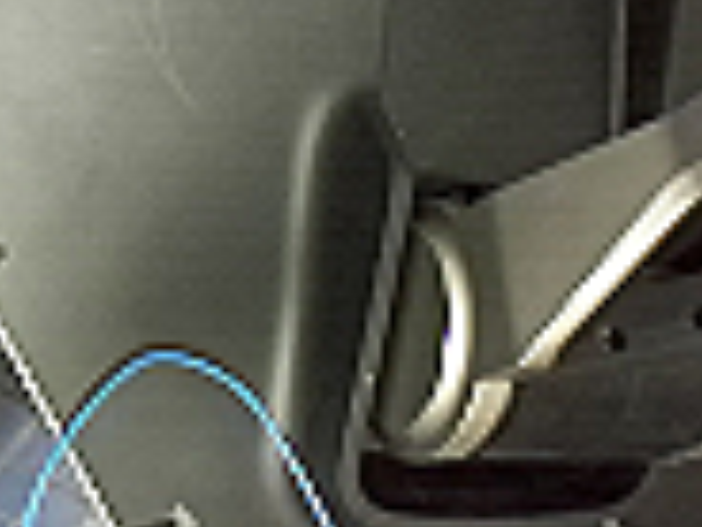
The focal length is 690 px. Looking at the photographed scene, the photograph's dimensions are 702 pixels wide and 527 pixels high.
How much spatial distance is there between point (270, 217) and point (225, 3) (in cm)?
10.5

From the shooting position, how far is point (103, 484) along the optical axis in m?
0.319

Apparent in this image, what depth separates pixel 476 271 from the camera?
29.9 centimetres

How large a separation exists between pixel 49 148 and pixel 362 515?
0.770 ft

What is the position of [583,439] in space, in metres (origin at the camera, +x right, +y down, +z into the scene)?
(0.104, 0.080, 0.322)

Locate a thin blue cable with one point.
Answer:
(209, 370)

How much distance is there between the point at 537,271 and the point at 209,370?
0.161 m

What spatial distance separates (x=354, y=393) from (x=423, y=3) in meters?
0.231

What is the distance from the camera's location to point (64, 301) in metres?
0.302

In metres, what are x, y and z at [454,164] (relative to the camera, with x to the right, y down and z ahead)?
(0.060, -0.059, 0.421)

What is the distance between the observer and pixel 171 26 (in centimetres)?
31.7

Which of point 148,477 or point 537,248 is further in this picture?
point 148,477

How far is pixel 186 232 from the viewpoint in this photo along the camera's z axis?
1.066ft

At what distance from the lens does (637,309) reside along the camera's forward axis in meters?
0.249

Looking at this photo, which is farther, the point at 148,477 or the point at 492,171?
the point at 492,171

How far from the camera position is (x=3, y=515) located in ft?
2.022

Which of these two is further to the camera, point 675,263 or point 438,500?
point 438,500

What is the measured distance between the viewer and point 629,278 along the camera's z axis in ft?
0.831
